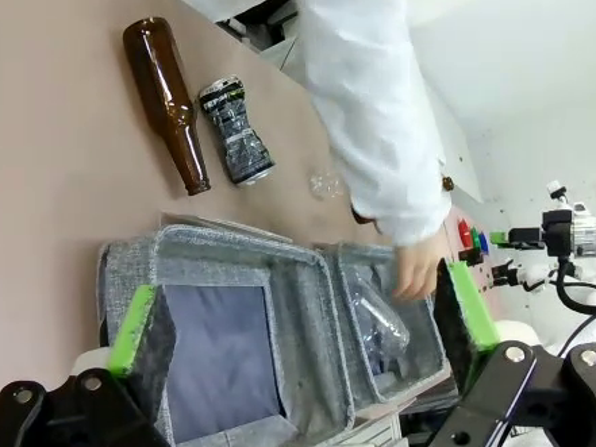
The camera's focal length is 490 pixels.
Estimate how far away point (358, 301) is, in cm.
70.3
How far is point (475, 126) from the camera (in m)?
3.305
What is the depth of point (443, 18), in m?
2.390
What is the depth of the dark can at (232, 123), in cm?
59.3
